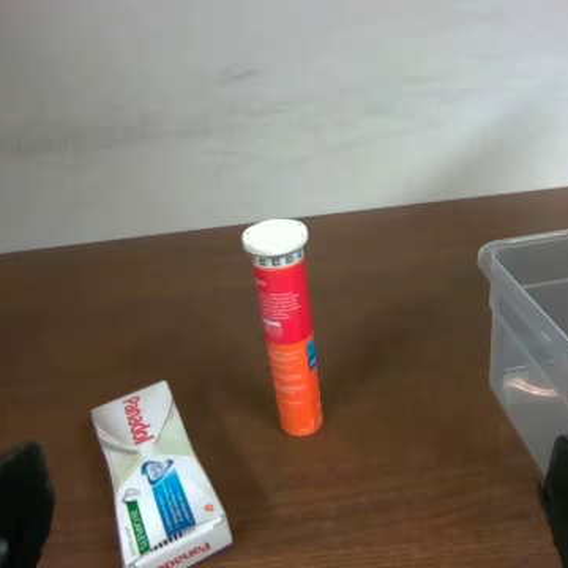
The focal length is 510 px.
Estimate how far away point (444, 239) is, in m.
0.543
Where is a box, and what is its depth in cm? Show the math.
Position in the image: (169, 511)
Opposite edges: (113, 497), (199, 464)
Apparent span = √((199 − 113)² + (497 − 464)²) = 92 px
Physical span ≈ 4.5 cm
Depth = focal length × physical span ÷ apparent span = 510 × 4.5 ÷ 92 = 24.9 cm
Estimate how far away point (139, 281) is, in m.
0.535
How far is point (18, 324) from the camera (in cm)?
48.5
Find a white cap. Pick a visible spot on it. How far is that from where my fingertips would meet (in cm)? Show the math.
Where the fingertips would meet: at (297, 467), depth ≈ 9.5 cm
White cap: at (275, 237), depth ≈ 26.7 cm
Ahead = object depth − fingertip depth = 26.7 − 9.5 = 17.2 cm
Right of the fingertips ≈ -1.4 cm
Down from the fingertips ≈ -5.9 cm
Total distance = √(ahead² + right² + down²) = √(17.2² + (-1.4)² + (-5.9)²) = 18.2 cm
